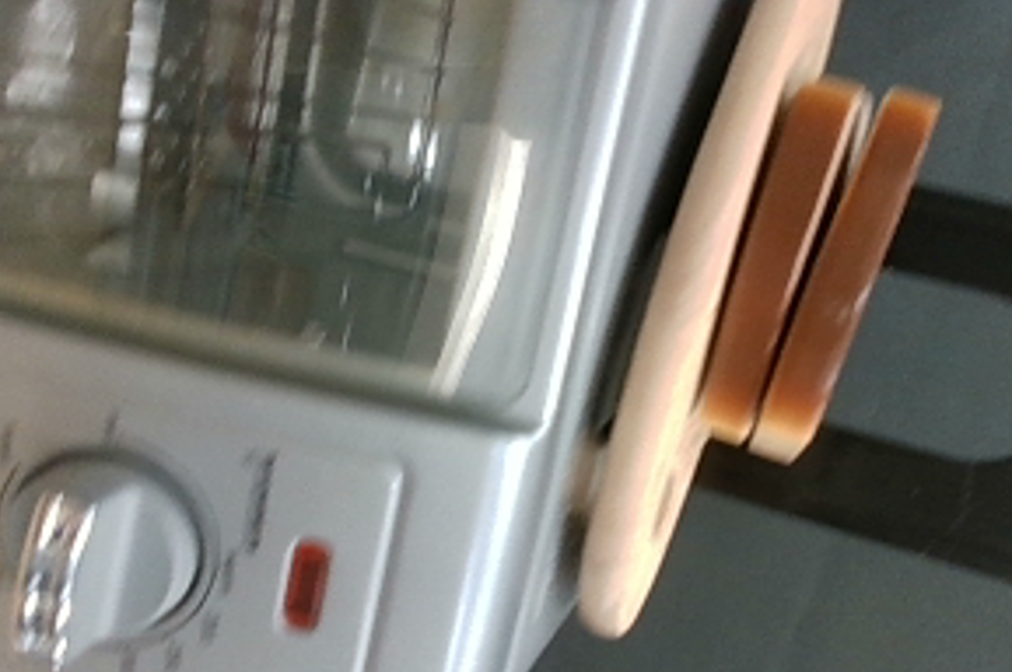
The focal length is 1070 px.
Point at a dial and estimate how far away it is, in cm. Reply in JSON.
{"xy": [99, 533], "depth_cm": 18.7}
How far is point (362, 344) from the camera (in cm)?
20.2
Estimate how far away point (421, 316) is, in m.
0.201
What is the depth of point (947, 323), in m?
0.496
